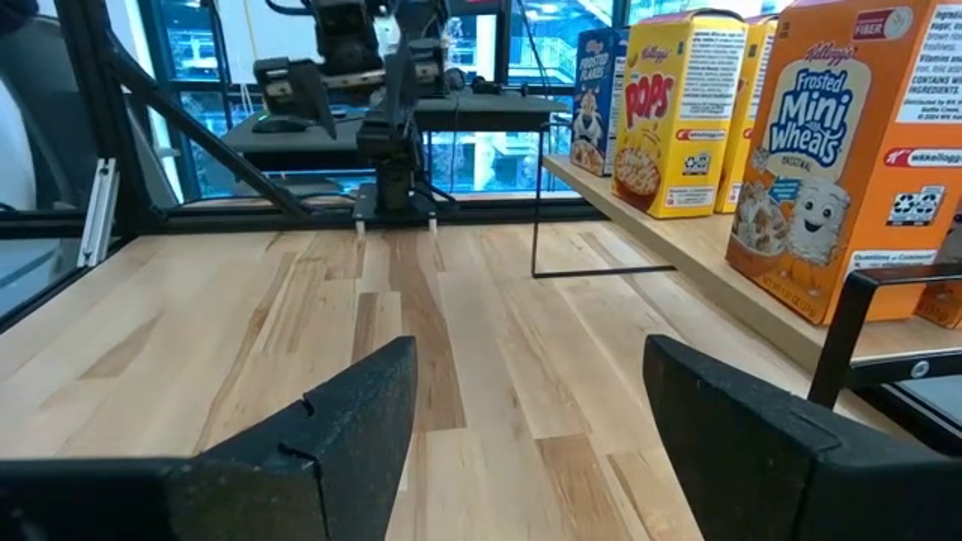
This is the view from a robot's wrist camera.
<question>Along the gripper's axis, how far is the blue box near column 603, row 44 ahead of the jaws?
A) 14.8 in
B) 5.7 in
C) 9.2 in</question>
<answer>A</answer>
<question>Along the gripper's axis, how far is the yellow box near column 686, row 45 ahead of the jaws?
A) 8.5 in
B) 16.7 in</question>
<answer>A</answer>
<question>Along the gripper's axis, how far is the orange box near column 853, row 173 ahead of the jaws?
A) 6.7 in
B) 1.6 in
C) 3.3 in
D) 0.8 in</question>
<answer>C</answer>
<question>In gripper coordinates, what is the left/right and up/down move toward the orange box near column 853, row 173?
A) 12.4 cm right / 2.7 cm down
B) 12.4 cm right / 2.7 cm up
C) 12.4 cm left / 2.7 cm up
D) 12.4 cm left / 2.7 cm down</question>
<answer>B</answer>
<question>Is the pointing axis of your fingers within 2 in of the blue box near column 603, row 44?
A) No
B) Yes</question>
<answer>A</answer>
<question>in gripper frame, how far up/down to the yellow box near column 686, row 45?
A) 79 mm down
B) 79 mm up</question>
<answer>B</answer>
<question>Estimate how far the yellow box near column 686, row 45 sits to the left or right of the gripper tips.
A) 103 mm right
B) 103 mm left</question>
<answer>A</answer>
